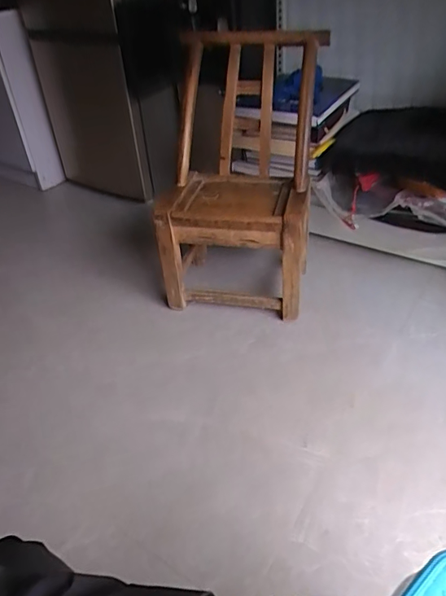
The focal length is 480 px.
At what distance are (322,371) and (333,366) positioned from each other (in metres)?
0.029

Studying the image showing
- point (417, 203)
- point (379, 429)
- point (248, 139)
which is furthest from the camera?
point (248, 139)

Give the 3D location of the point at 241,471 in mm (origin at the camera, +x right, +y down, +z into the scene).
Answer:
(41, 385, 1053)

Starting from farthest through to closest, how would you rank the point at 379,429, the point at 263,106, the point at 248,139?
the point at 248,139
the point at 263,106
the point at 379,429

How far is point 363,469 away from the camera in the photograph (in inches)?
38.62

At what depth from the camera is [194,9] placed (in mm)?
1350

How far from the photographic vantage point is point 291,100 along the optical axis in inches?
55.74

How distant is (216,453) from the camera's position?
42.48 inches

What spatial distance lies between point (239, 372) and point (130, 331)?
34.8cm

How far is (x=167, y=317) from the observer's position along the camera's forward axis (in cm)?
139.6

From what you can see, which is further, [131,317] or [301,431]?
[131,317]

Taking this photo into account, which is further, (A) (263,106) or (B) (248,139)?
(B) (248,139)

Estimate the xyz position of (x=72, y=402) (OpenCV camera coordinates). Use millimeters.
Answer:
(-369, 256, 1162)

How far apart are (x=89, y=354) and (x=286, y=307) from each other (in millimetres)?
569

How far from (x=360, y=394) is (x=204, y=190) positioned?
66.5 cm

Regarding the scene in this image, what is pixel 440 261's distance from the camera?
4.357ft

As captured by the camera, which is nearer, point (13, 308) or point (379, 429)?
point (379, 429)

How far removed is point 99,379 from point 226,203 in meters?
0.561

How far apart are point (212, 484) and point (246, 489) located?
0.080 m

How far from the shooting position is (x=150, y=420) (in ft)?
3.712

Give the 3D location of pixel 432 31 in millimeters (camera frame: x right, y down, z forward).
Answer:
(620, -789, 1407)

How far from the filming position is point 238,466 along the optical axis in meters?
1.058

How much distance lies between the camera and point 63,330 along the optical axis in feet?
4.444
